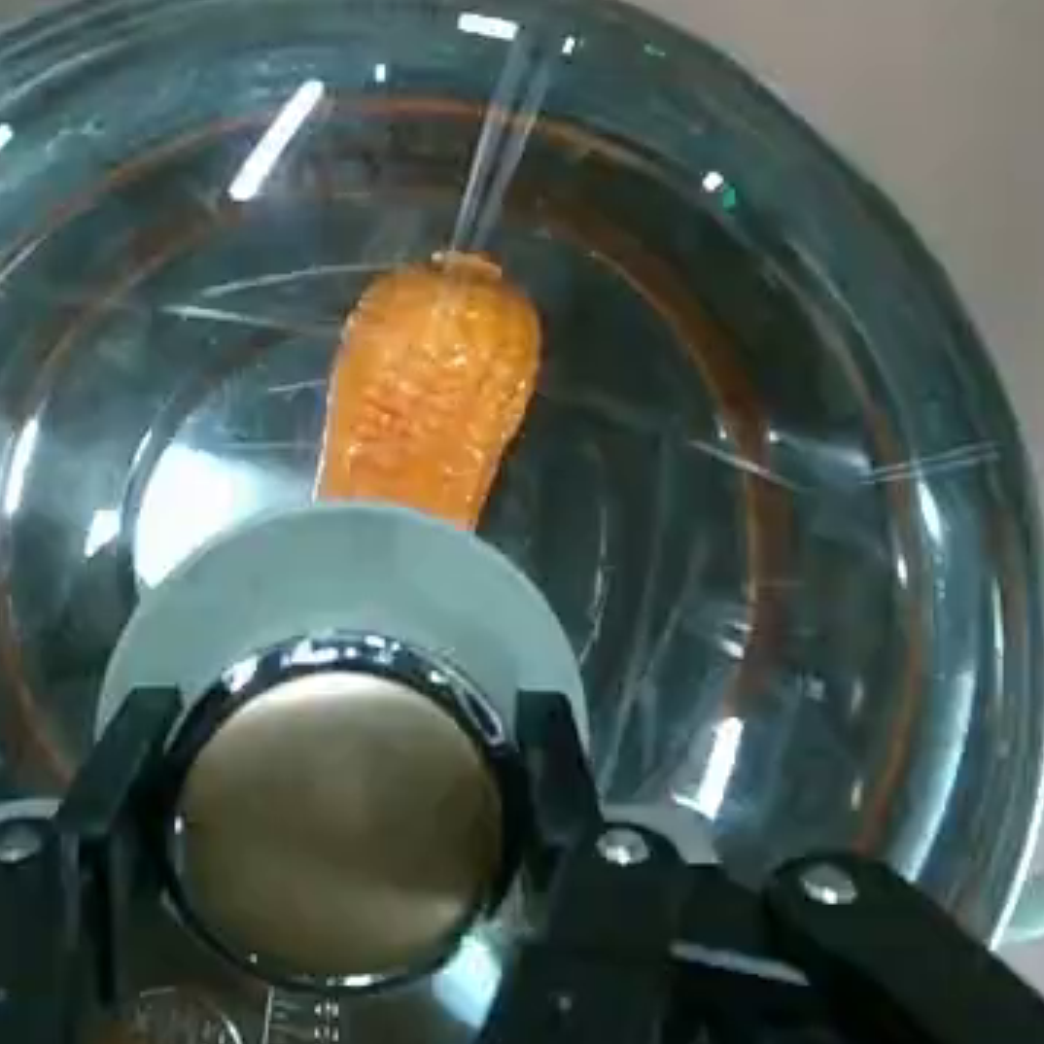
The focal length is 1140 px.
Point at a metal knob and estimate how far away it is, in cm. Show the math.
Location: (345, 812)
Edge pixels: (179, 826), (500, 826)
Apparent size = 500 - 179 = 321 px
Physical size ≈ 3.5 cm
Distance = focal length · physical size / apparent size = 1140 · 3.5 / 321 = 12.4 cm
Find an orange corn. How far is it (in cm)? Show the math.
Location: (435, 386)
Edge pixels: (333, 360), (530, 403)
Apparent size = √((530 - 333)² + (403 - 360)²) = 202 px
Physical size ≈ 4.3 cm
Distance = focal length · physical size / apparent size = 1140 · 4.3 / 202 = 24.3 cm
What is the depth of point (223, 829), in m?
0.124
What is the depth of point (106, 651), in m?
0.230
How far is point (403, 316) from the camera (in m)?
0.236
